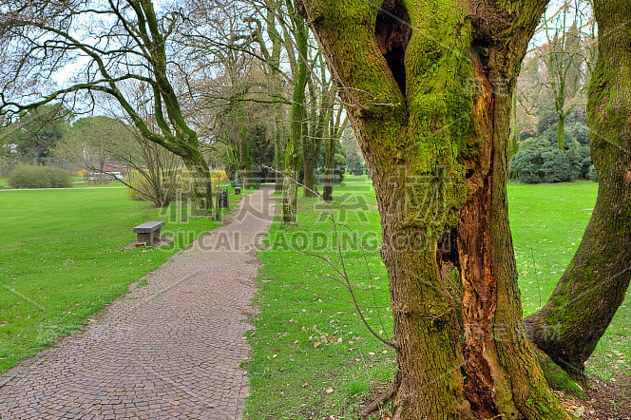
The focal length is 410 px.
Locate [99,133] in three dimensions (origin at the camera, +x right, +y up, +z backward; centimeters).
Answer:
(-1337, 473, -2474)

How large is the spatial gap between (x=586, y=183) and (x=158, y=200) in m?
27.4

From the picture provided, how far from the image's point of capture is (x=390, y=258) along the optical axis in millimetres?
2598

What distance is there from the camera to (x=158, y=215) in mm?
20246

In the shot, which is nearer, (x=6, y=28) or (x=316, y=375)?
(x=316, y=375)

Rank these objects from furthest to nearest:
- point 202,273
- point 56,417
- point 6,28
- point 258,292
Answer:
point 6,28
point 202,273
point 258,292
point 56,417

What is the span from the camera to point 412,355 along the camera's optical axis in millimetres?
2627

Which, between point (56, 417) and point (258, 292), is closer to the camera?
point (56, 417)

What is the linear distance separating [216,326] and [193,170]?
1239cm

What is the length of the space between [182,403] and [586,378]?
3.59 m

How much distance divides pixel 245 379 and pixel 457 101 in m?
3.50

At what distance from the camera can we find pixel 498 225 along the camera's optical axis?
2694 mm

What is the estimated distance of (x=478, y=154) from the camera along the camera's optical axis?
2545 mm

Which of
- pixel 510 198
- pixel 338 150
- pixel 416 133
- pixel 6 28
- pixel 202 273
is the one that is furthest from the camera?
pixel 338 150

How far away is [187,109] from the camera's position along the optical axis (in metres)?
17.0

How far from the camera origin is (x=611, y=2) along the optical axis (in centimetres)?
318

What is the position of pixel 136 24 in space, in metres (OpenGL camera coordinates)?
(-7.31, 7.57, -16.38)

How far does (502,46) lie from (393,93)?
748mm

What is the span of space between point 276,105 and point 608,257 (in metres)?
18.4

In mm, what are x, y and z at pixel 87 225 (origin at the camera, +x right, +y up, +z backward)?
(-9963, -687, -17500)

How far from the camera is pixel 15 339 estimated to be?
529cm

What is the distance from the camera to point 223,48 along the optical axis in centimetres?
1558
